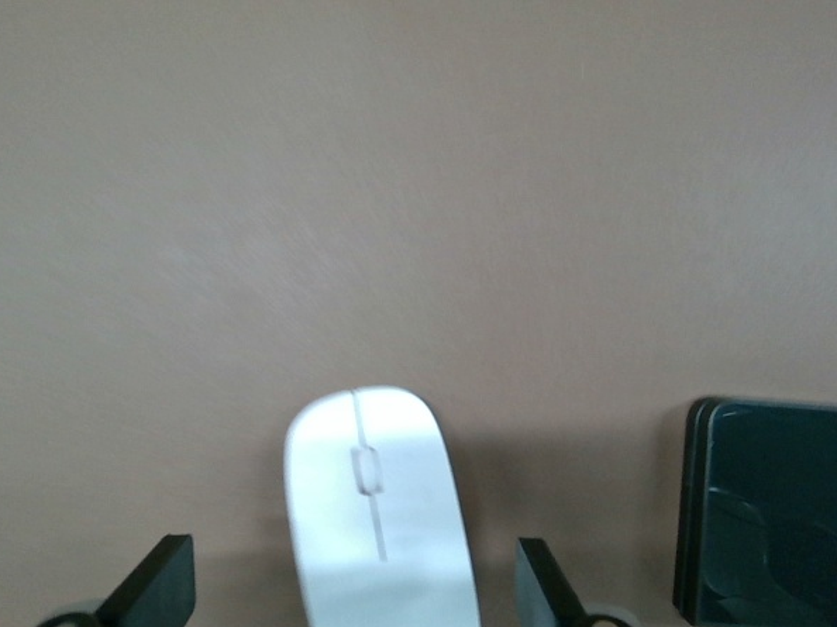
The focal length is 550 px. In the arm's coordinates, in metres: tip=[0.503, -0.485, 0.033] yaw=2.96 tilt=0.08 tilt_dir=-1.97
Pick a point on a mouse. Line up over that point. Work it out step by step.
Mouse: pixel (383, 567)
Where the gripper would land: (359, 524)
Gap right in the picture ≈ 0.008 m
Gap up in the picture ≈ -0.015 m
Picture right, in the arm's axes = (cos(yaw), sin(yaw)) = (cos(2.96), sin(2.96)) = (-0.984, 0.181)
Picture up, in the arm's axes = (-sin(yaw), cos(yaw)) = (-0.181, -0.984)
Move = gap right × picture right + gap up × picture up = 0.008 × (-0.984, 0.181) + (-0.015) × (-0.181, -0.984) = (-0.005, 0.016) m
Target = tip + move = (0.503, -0.485) + (-0.005, 0.016) = (0.498, -0.469) m
Distance to move = √((-0.005)² + 0.016²) = 0.017 m
Lined up already (within 0.02 m)? 0.017 < 0.02, so yes
